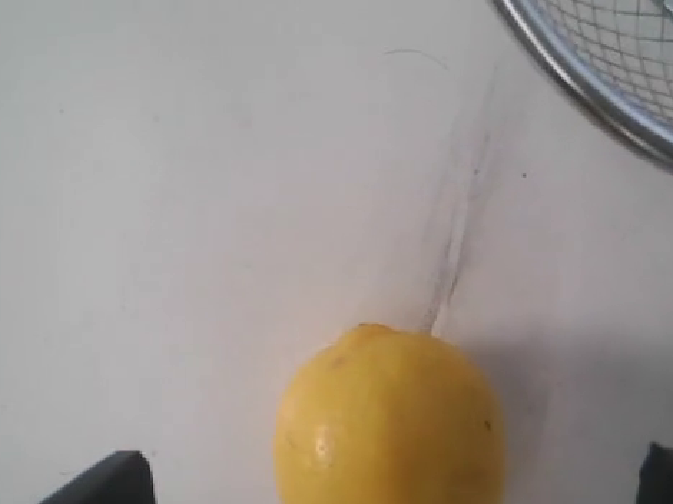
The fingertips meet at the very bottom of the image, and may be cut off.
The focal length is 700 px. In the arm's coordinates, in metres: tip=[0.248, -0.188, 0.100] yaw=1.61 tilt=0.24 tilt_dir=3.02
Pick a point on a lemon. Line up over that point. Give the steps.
Lemon: at (393, 458)
Where the gripper would land: (391, 445)
Error right in the image ≈ 0.001 m
Error up in the image ≈ -0.003 m
Image right, in the arm's axes = (cos(yaw), sin(yaw)) = (cos(1.61), sin(1.61)) = (-0.039, 0.999)
Image up, in the arm's axes = (-sin(yaw), cos(yaw)) = (-0.999, -0.039)
Move = error right × image right + error up × image up = 0.001 × (-0.039, 0.999) + (-0.003) × (-0.999, -0.039) = (0.003, 0.001) m
Goal = tip + move = (0.248, -0.188) + (0.003, 0.001) = (0.251, -0.187) m
Length of the move = √(0.003² + 0.001²) = 0.003 m
Lined up before moving (within 0.02 m)? 0.003 < 0.02, so yes
